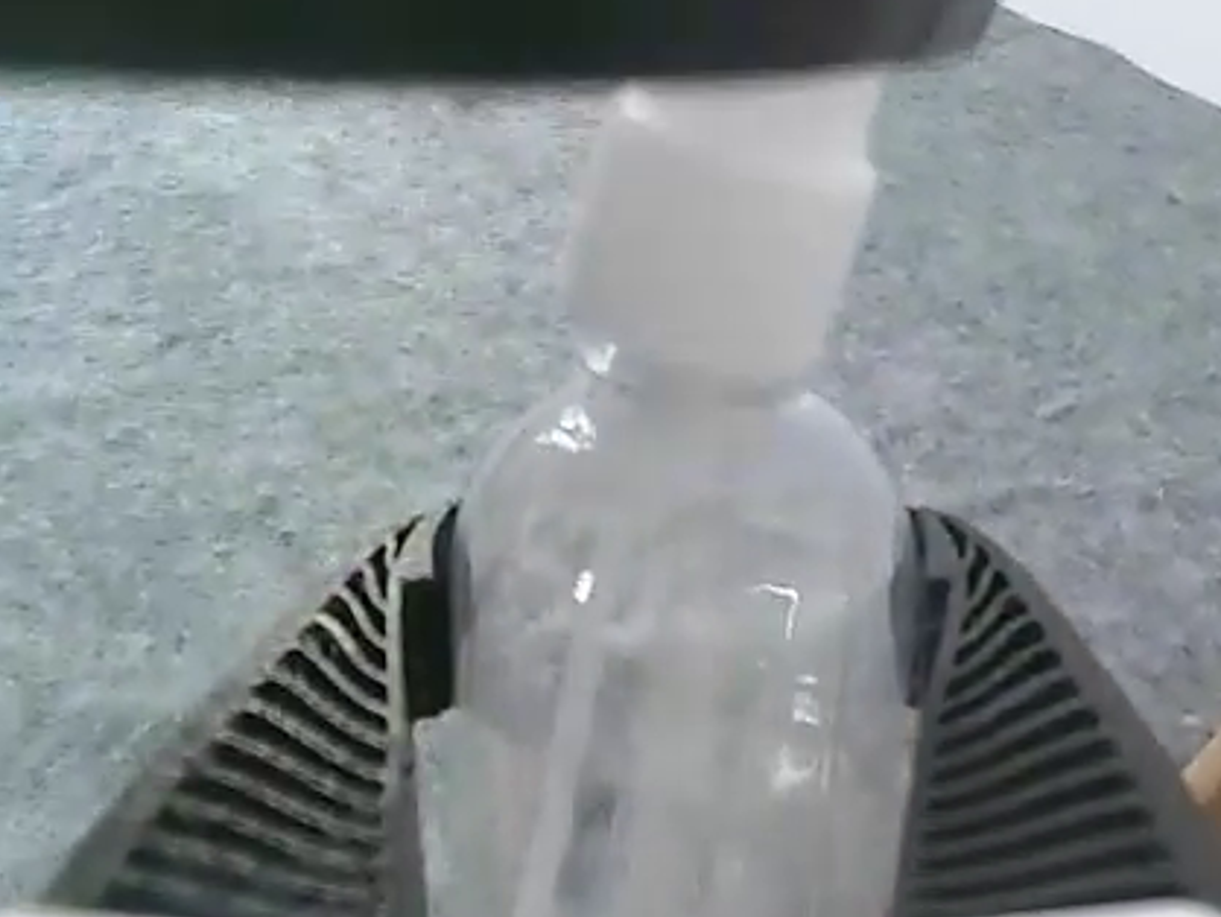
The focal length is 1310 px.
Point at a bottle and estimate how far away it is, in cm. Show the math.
Pixel: (676, 716)
Edges: (457, 525), (904, 525)
Apparent size = 904 - 457 = 447 px
Physical size ≈ 4.2 cm
Depth = focal length * physical size / apparent size = 1310 * 4.2 / 447 = 12.3 cm
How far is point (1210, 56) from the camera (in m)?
0.435
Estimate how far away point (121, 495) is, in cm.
28.7
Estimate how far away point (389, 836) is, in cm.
8.8
